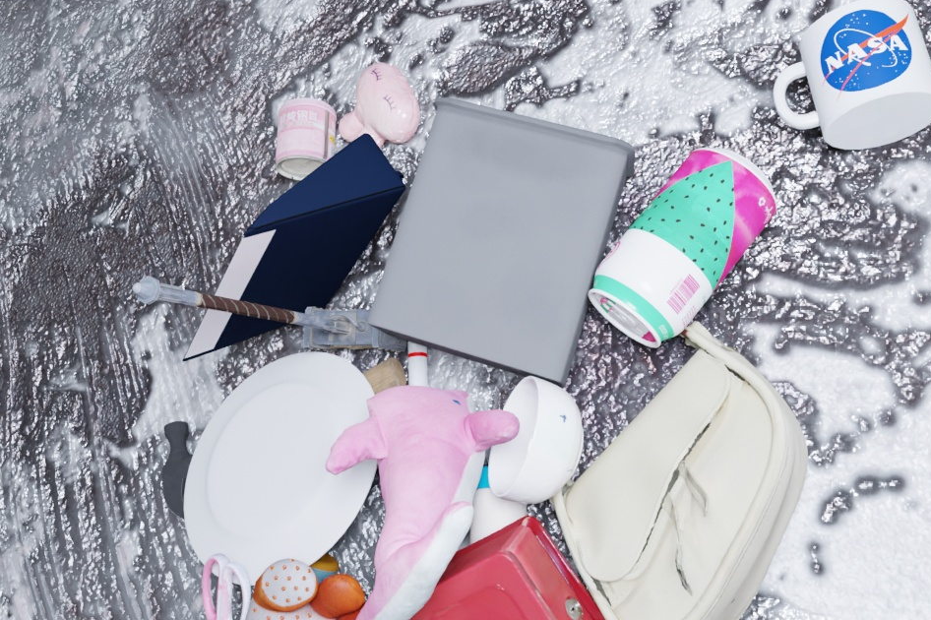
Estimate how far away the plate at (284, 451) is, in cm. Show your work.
Edge pixels: (303, 352), (304, 563)
Actual span parallel to the image plane ≈ 21.1 cm
Span in pixels = √((304 - 303)² + (563 - 352)²) = 211 px
Focal length ≈ 900 px
Distance from the camera = focal length × actual span / span in pixels = 900 × 21.1 / 211 = 90.0 cm
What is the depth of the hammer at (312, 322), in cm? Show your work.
Edge pixels: (138, 298), (399, 339)
Actual span parallel to the image plane ≈ 24.0 cm
Span in pixels = √((399 - 138)² + (339 - 298)²) = 264 px
Distance from the camera = focal length × actual span / span in pixels = 900 × 24.0 / 264 = 81.8 cm
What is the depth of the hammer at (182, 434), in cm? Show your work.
Edge pixels: (163, 497), (395, 357)
Actual span parallel to the image plane ≈ 28.8 cm
Span in pixels = √((395 - 163)² + (497 - 357)²) = 271 px
Distance from the camera = focal length × actual span / span in pixels = 900 × 28.8 / 271 = 95.6 cm
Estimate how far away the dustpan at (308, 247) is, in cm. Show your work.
Edge pixels: (369, 135), (223, 347)
Actual span parallel to the image plane ≈ 25.8 cm
Span in pixels = √((369 - 223)² + (347 - 135)²) = 257 px
Distance from the camera = focal length × actual span / span in pixels = 900 × 25.8 / 257 = 90.4 cm
